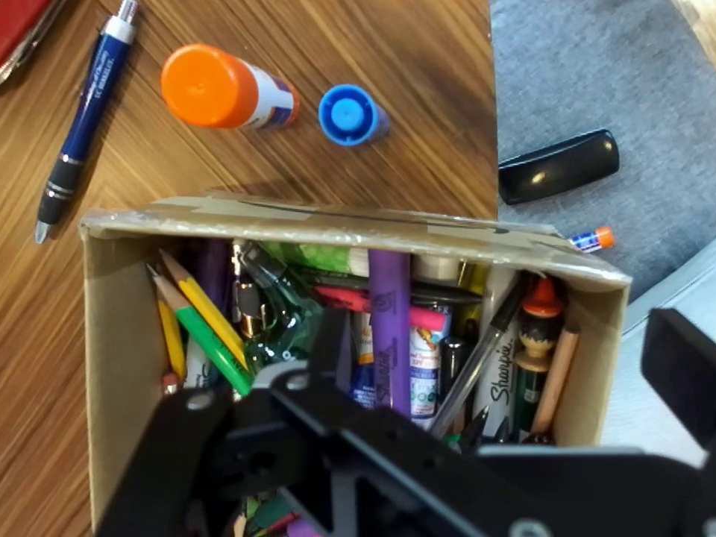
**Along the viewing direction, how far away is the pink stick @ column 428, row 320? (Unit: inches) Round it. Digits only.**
10

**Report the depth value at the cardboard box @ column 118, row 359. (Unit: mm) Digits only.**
230

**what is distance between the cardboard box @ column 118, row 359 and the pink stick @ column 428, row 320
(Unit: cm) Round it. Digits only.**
13

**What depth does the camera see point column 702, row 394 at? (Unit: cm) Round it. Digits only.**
13

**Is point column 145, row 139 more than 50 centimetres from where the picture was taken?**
no

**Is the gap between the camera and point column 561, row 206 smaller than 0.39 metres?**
no

